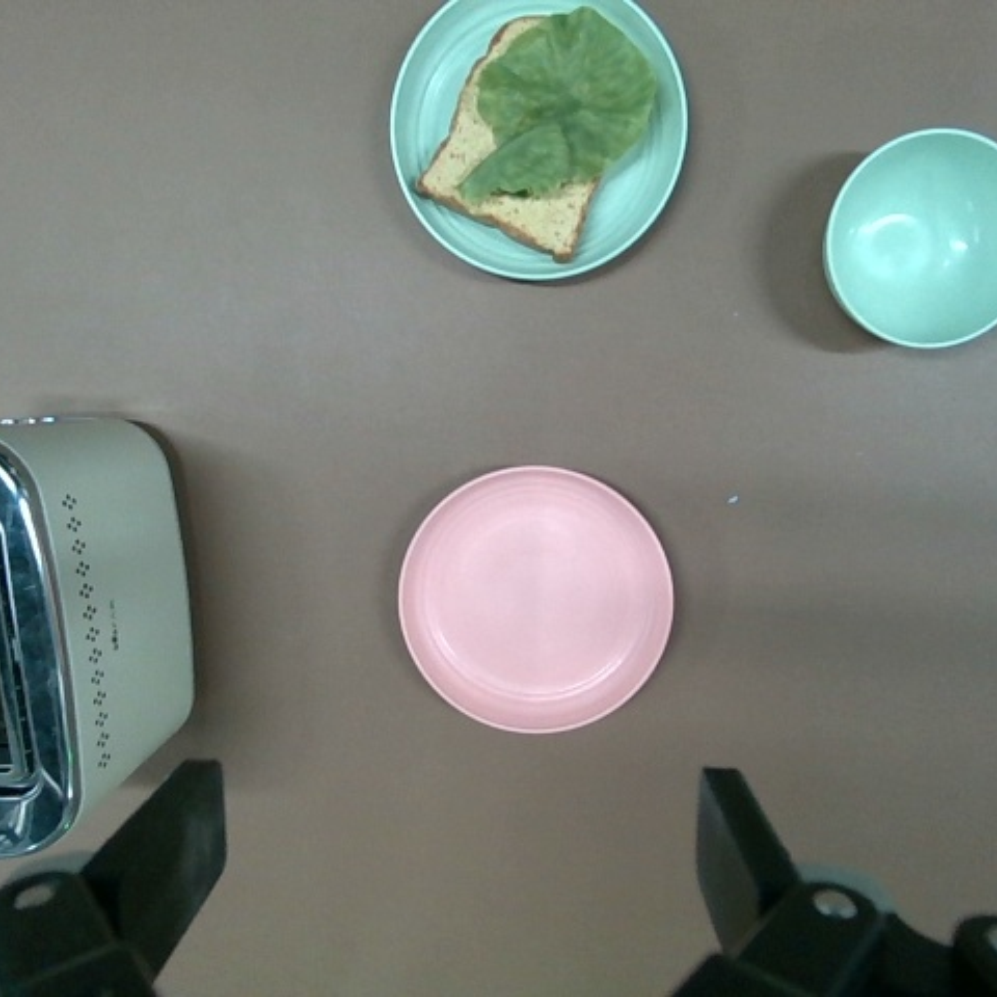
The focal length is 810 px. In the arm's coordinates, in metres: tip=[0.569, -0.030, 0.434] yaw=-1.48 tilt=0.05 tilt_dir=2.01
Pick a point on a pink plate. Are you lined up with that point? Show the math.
Pink plate: pixel (536, 580)
Where the gripper would land: (527, 530)
Gap right in the image ≈ 0.006 m
Gap up in the image ≈ -0.038 m
Image right, in the arm's axes = (cos(yaw), sin(yaw)) = (cos(-1.48), sin(-1.48)) = (0.091, -0.996)
Image up, in the arm's axes = (-sin(yaw), cos(yaw)) = (0.996, 0.091)
Move = gap right · image right + gap up · image up = 0.006 · (0.091, -0.996) + (-0.038) · (0.996, 0.091) = (-0.037, -0.009) m
Target = tip + move = (0.569, -0.030) + (-0.037, -0.009) = (0.532, -0.039) m
Length of the move = √((-0.037)² + (-0.009)²) = 0.038 m
Lined up (within 0.02 m)? 0.038 ≥ 0.02, so no
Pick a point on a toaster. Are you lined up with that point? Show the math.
Toaster: pixel (23, 534)
Where the gripper would land: (527, 530)
Gap right in the image ≈ -0.269 m
Gap up in the image ≈ 0.024 m
Image right, in the arm's axes = (cos(yaw), sin(yaw)) = (cos(-1.48), sin(-1.48)) = (0.091, -0.996)
Image up, in the arm's axes = (-sin(yaw), cos(yaw)) = (0.996, 0.091)
Move = gap right · image right + gap up · image up = -0.269 · (0.091, -0.996) + 0.024 · (0.996, 0.091) = (-0.001, 0.270) m
Target = tip + move = (0.569, -0.030) + (-0.001, 0.270) = (0.568, 0.240) m
Length of the move = √((-0.001)² + 0.270²) = 0.270 m
Lined up (within 0.02 m)? 0.270 ≥ 0.02, so no
